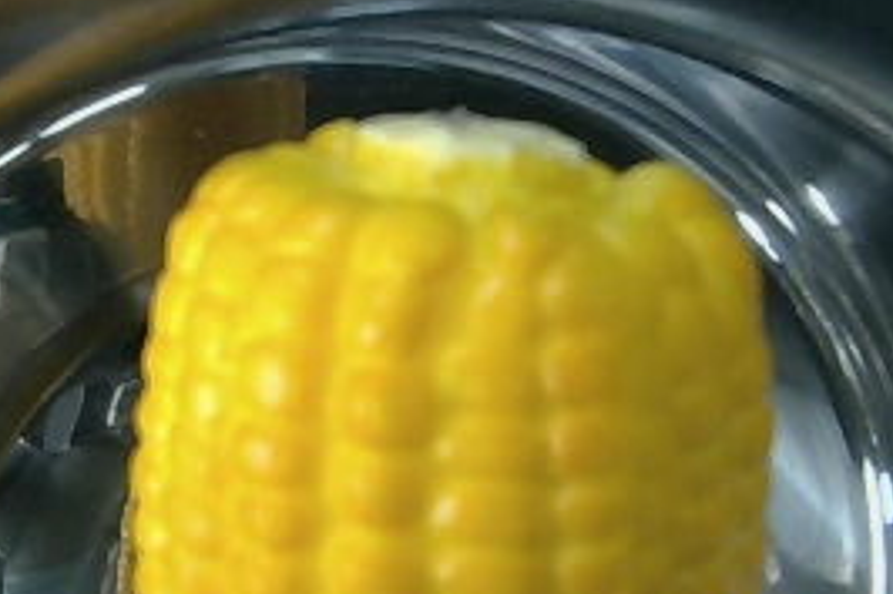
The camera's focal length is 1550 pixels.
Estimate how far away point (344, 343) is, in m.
0.112
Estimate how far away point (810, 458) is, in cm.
24.9
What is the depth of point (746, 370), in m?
0.121
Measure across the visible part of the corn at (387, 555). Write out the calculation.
Physical span ≈ 5.0 cm
Edge pixels: (132, 555), (760, 555)
Span in pixels = 760 - 132 = 628 px
